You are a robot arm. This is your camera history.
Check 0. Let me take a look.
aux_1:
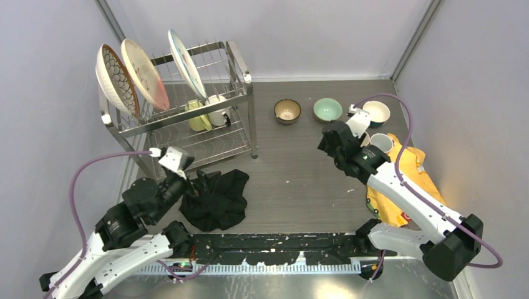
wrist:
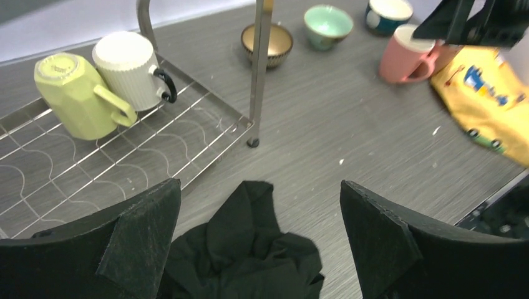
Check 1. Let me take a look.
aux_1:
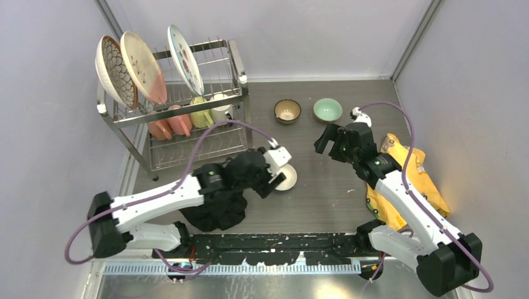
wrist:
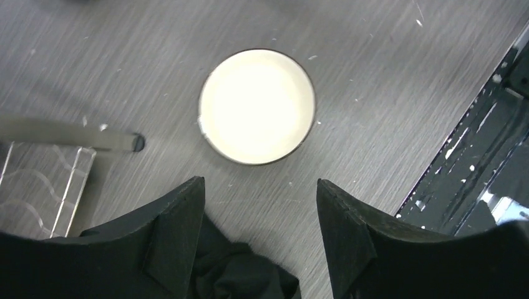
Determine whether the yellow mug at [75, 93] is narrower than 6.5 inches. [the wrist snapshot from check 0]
Yes.
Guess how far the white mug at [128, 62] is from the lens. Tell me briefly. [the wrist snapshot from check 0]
15.3 inches or so.
